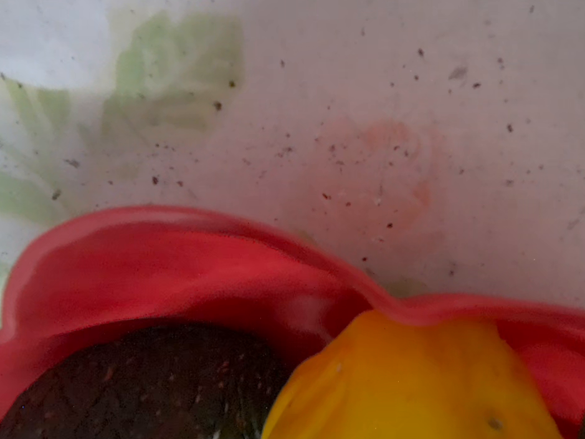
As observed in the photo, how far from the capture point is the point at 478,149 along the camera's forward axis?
10.3 centimetres

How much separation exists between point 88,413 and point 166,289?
33 mm

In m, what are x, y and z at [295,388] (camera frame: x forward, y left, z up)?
(0.111, -0.002, -0.040)

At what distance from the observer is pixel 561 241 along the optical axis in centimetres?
10.8

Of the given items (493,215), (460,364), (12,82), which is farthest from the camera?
(12,82)

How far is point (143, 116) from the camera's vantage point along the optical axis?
0.429 feet

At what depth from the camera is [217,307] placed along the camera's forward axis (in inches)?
5.65

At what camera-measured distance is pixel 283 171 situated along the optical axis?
12.6 centimetres

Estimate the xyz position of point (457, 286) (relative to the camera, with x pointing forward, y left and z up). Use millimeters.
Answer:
(127, -53, -20)

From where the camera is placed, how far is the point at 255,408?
12.8 cm

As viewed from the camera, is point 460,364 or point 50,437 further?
point 50,437

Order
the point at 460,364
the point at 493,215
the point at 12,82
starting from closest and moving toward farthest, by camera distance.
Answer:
the point at 460,364, the point at 493,215, the point at 12,82

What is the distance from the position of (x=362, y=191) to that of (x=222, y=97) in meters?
0.045

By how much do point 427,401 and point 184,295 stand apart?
78 mm

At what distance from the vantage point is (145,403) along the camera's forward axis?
0.416ft

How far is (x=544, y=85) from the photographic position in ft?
0.294

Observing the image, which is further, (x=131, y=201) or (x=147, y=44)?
(x=131, y=201)

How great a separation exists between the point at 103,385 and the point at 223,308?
0.035 metres

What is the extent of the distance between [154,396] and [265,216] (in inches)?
2.10

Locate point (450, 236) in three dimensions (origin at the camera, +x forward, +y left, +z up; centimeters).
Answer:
(11.9, -4.8, -0.5)

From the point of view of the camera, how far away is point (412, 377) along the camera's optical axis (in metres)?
0.089

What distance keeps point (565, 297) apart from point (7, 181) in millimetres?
182

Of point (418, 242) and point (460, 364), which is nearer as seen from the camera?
point (460, 364)
